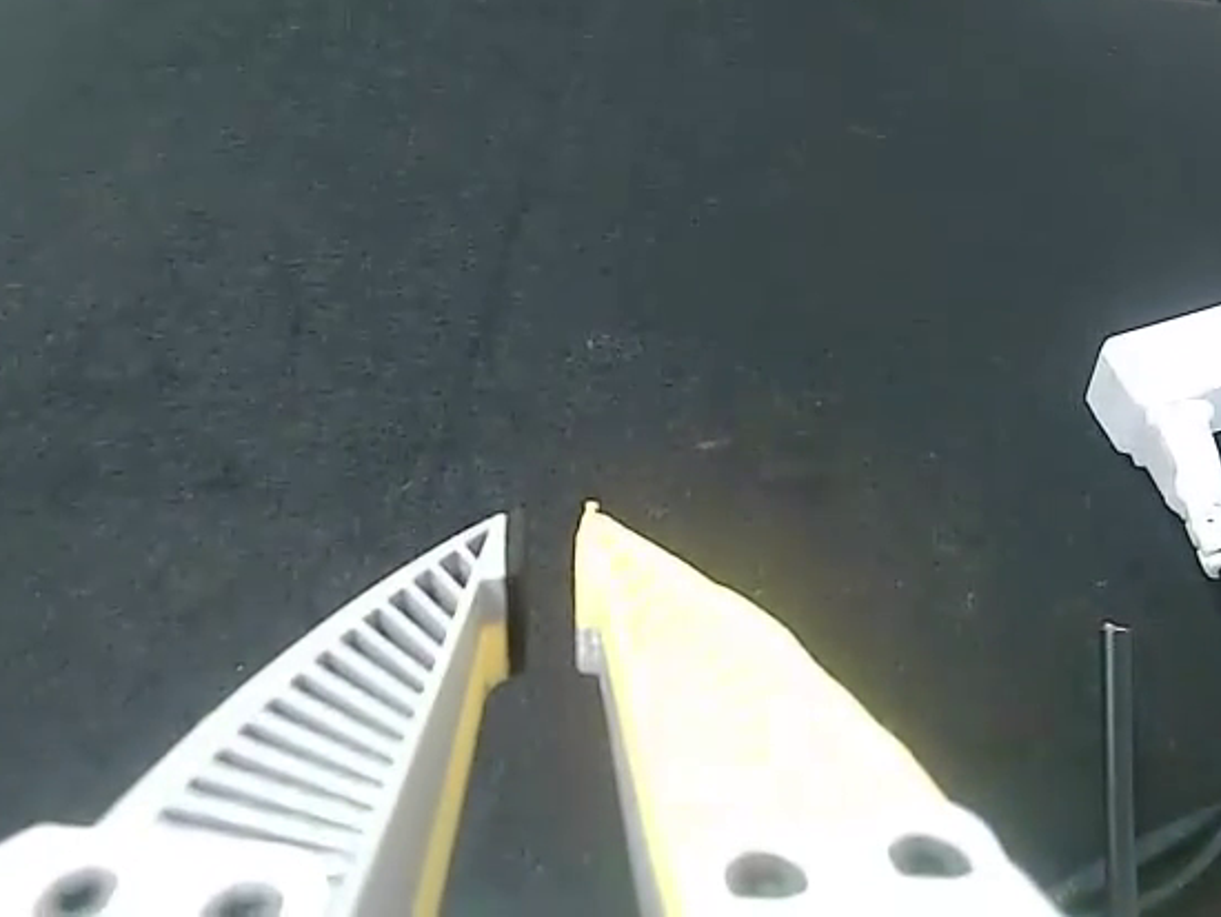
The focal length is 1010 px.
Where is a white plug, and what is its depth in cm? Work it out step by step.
Location: (1186, 378)
Edges: (1194, 314), (1194, 542)
Apparent size = 542 - 314 = 228 px
Actual size ~ 5.5 cm
Depth = focal length * actual size / apparent size = 1010 * 5.5 / 228 = 24.4 cm
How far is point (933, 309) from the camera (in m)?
0.283
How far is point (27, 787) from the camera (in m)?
0.203
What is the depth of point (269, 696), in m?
0.100
